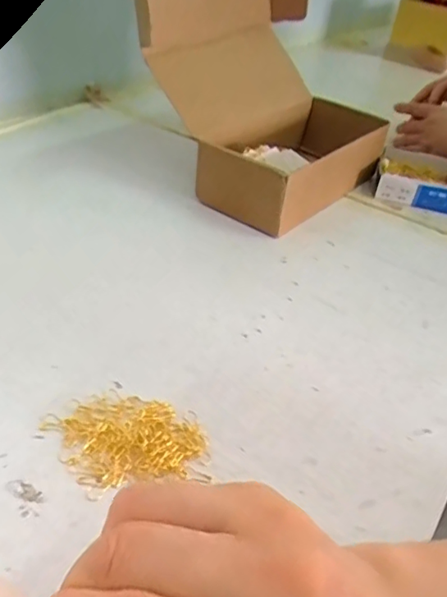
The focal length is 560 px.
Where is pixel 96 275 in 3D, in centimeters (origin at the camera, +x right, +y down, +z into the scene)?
(-12.2, -2.2, 52.9)

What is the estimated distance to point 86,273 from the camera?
1.735ft

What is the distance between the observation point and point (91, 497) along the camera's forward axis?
338 mm

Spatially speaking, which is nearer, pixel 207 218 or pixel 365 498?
pixel 365 498

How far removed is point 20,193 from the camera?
2.090 ft

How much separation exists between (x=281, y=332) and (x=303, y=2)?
52.0 centimetres

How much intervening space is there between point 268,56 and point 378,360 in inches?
18.06

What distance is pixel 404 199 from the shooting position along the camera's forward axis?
70.1cm

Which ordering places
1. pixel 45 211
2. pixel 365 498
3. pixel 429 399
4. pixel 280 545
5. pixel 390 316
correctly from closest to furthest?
1. pixel 280 545
2. pixel 365 498
3. pixel 429 399
4. pixel 390 316
5. pixel 45 211

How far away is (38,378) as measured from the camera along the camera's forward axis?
408 mm

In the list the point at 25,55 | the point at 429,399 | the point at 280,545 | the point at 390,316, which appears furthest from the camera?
the point at 25,55

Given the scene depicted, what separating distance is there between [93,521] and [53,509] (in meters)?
0.03

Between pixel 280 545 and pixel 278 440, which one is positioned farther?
pixel 278 440

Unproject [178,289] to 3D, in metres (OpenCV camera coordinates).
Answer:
(-0.042, -0.008, 0.518)

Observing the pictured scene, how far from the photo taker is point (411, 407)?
1.417ft

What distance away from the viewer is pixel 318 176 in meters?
0.63

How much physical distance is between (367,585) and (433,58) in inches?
55.96

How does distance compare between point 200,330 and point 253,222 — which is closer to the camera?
point 200,330

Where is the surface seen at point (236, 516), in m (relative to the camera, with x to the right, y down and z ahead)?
(0.004, 0.060, 0.155)

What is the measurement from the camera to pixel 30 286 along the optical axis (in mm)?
497

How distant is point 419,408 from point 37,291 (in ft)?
1.10

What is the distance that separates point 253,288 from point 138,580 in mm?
400

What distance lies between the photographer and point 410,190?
697 mm
